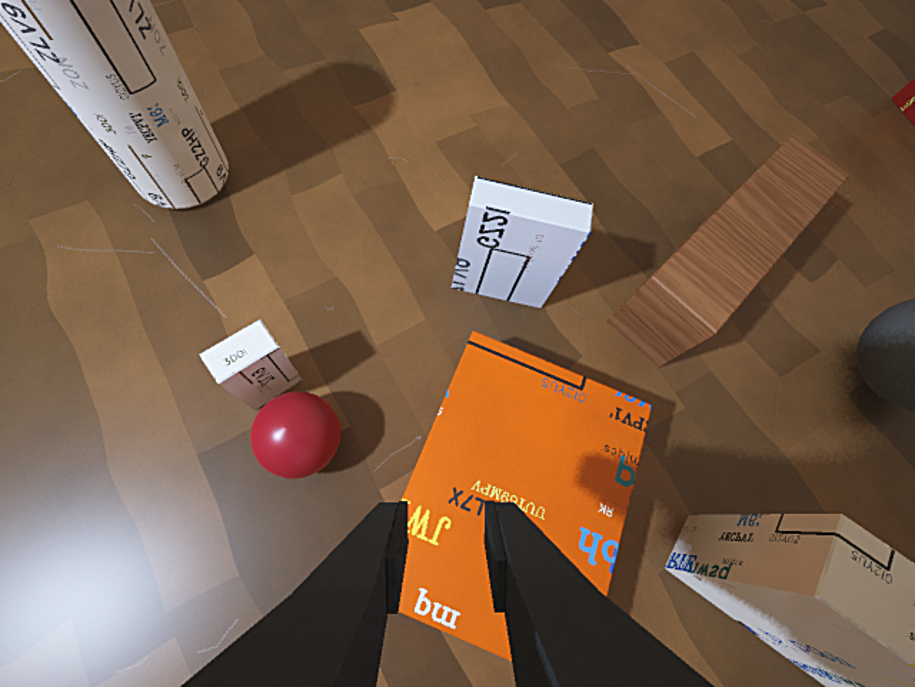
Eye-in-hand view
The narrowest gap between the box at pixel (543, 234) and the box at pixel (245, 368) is 98 millimeters.
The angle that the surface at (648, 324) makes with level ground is 90 degrees.
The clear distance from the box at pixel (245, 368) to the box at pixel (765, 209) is 177 millimeters.
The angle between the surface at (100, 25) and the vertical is 0 degrees.
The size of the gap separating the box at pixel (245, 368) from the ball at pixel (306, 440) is 8 millimeters.
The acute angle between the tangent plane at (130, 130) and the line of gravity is 0 degrees.
